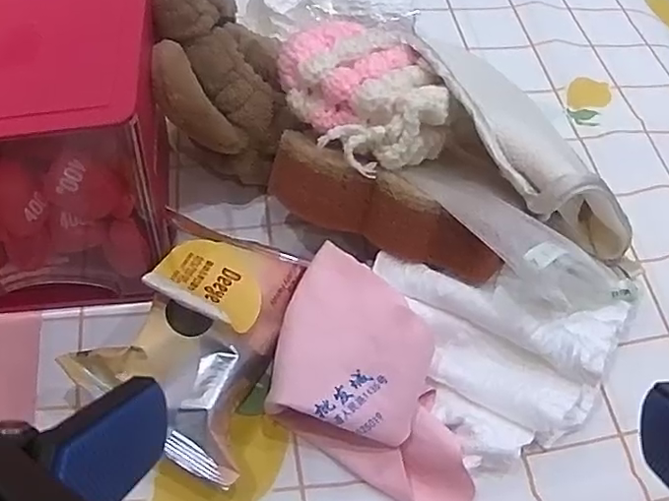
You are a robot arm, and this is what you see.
[request] Moving the brown plush toy the greatest distance sideways to touch a side border, which border, right or left, would it touch?
[reply] Right.
[request] Always grabbing the leftmost remaining item in view, which of the brown plush toy or the brown sponge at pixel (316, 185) gets picked second?
[reply] The brown sponge.
